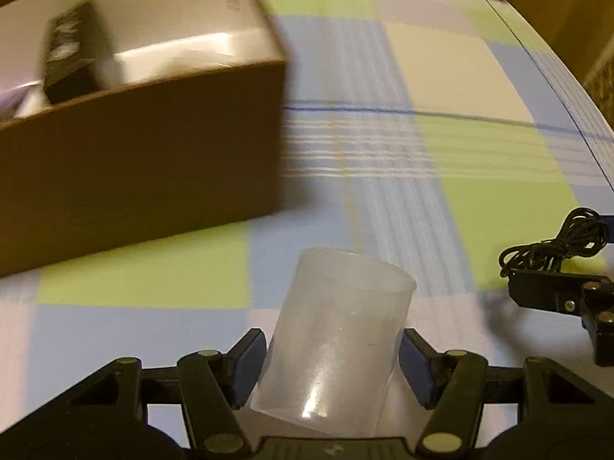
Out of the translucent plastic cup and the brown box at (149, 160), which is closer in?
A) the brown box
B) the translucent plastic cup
B)
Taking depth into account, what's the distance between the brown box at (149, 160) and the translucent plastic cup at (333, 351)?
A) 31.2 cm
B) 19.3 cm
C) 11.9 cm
C)
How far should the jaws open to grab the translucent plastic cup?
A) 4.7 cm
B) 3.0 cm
A)
